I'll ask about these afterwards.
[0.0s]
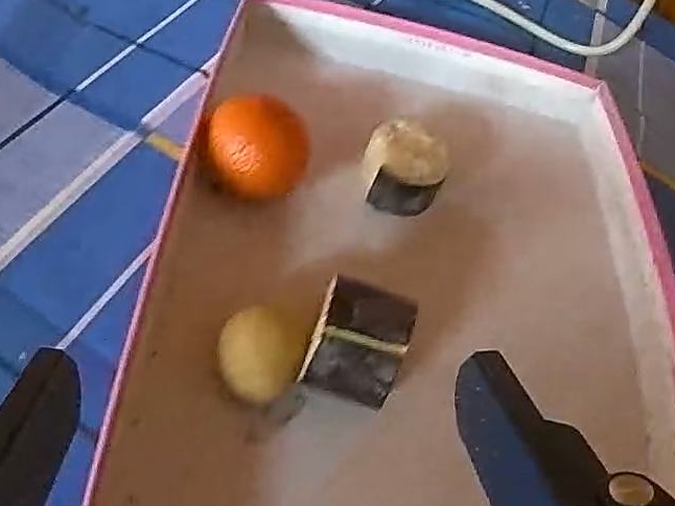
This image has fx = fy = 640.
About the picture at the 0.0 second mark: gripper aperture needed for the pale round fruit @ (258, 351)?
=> About 24 millimetres.
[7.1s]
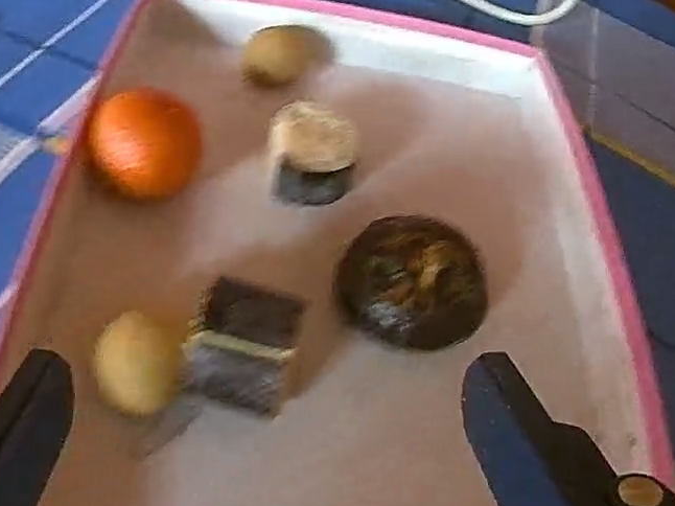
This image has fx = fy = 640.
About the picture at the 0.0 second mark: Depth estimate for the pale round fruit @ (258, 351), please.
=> The camera is 176 millimetres from the pale round fruit @ (258, 351).
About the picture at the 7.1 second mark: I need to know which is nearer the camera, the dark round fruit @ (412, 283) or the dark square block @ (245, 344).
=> The dark square block sits closer.
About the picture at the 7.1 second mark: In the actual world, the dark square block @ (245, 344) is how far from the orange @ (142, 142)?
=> The distance is about 79 millimetres.
